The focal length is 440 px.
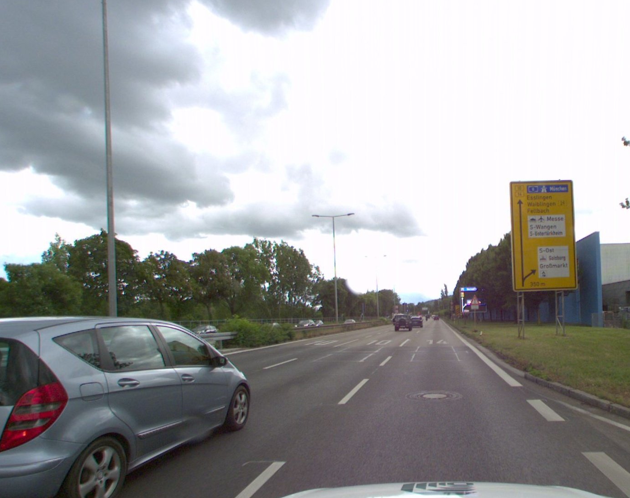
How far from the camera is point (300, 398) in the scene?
8.35m

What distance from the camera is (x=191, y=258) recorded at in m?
68.4

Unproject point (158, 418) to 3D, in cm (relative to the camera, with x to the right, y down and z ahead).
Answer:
(-144, 163, 462)

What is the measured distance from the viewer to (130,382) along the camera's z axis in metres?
4.33

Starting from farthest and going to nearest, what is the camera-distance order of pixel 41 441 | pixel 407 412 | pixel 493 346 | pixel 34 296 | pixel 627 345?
pixel 34 296, pixel 493 346, pixel 627 345, pixel 407 412, pixel 41 441

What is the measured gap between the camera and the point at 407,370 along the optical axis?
38.5 feet

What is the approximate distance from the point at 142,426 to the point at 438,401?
15.5 ft

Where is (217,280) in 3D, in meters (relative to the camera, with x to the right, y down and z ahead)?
(-12.79, 4.73, 68.07)

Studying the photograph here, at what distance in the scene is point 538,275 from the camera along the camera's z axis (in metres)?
20.3

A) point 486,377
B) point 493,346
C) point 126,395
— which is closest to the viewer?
point 126,395

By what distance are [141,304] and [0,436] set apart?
53395 millimetres

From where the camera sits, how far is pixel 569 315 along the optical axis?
44.1 meters

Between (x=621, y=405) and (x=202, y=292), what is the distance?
2415 inches

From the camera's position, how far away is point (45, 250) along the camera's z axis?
54579mm

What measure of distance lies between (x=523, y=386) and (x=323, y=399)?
4.02m

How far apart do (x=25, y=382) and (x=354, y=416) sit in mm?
4135

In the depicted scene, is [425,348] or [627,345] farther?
[425,348]

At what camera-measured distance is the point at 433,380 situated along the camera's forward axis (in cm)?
943

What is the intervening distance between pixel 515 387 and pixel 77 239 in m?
51.8

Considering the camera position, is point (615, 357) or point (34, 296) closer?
point (615, 357)

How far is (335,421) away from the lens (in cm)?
622

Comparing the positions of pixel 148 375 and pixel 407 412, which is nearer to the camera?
pixel 148 375

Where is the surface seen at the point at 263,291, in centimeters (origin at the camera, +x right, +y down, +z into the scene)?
(-790, 737, 8068)
